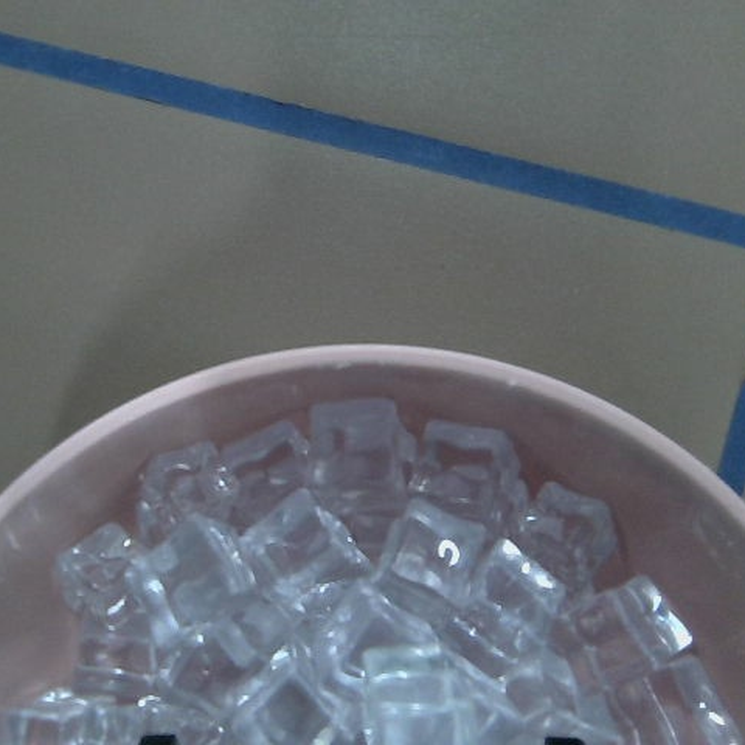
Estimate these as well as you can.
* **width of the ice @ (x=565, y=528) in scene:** 2 cm
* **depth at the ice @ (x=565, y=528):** 19 cm
